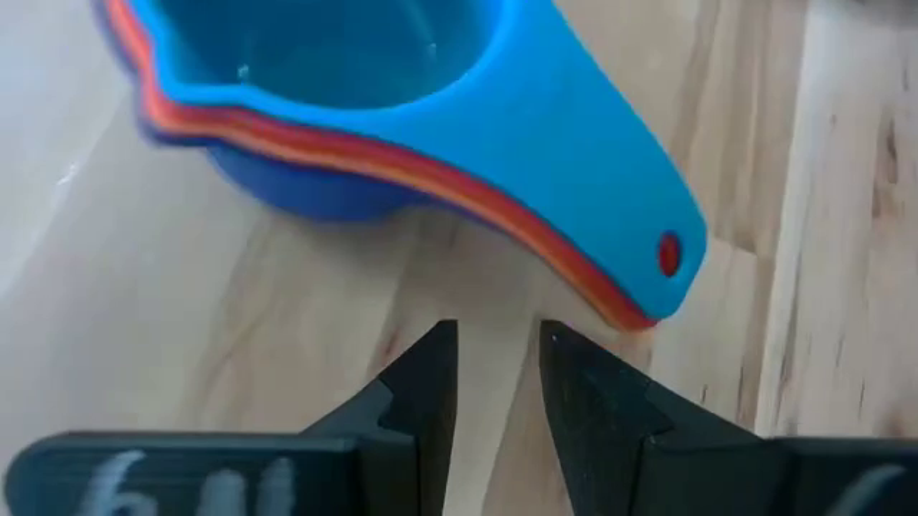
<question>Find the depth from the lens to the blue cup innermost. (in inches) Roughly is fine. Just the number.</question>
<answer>5</answer>
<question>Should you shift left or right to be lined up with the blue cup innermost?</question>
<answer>left</answer>
